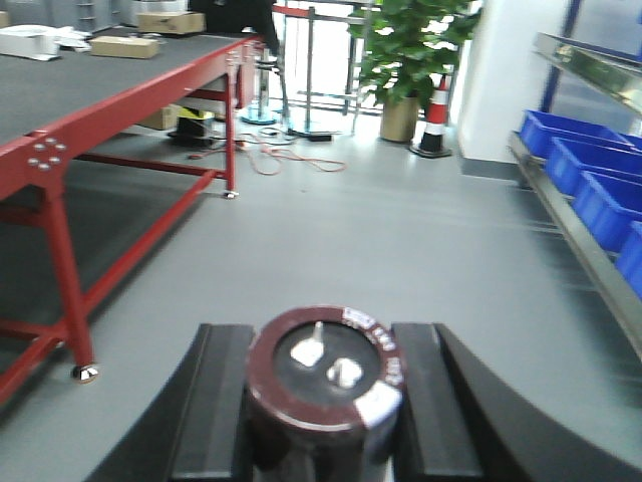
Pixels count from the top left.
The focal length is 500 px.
The cylindrical capacitor at pixel [323, 377] is how far from the camera? No need to be exact. 9 cm.
In this image, which is closer: the spot at [145, 183] or the spot at [311, 301]? The spot at [311, 301].
I'd like to know the distance between the cylindrical capacitor at pixel [323, 377] and the spot at [66, 321]. No need to be exact. 152 cm.
is the spot at [66, 321] nearer to camera compared to the spot at [407, 380]
Write 1 for yes and 0 for no. 0
Which sits further from the lens, the spot at [516, 186] or the spot at [548, 353]? The spot at [516, 186].
I'd like the distance from the camera to the spot at [264, 297]. No need to be exact. 189 cm.
How far is the spot at [264, 297] from the spot at [516, 186]? No need to be exact. 179 cm.
how far away is the spot at [145, 183] from the spot at [407, 380]
No need to be exact. 280 cm.
